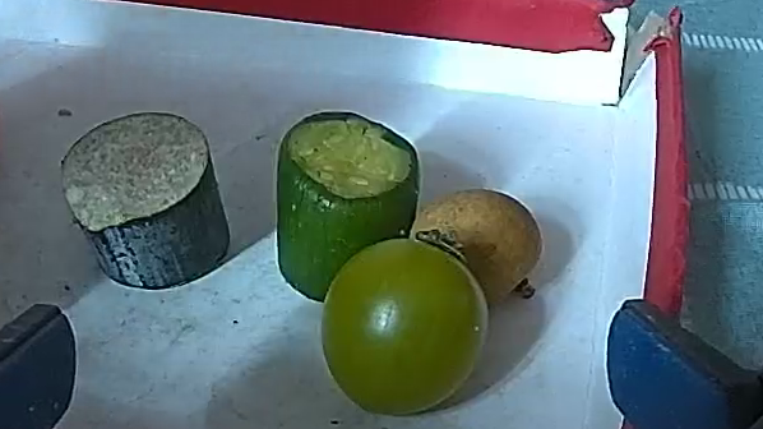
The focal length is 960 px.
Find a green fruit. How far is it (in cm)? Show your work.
Position in the image: (405, 310)
Edges: (390, 413), (415, 239)
Size in pixels = sqrt((415 - 390)^2 + (413 - 239)^2) = 176 px
Actual size ≈ 3.5 cm
Depth = focal length * actual size / size in pixels = 960 * 3.5 / 176 = 19.1 cm
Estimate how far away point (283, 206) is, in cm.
22.3
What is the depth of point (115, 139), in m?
0.23
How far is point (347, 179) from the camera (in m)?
0.22
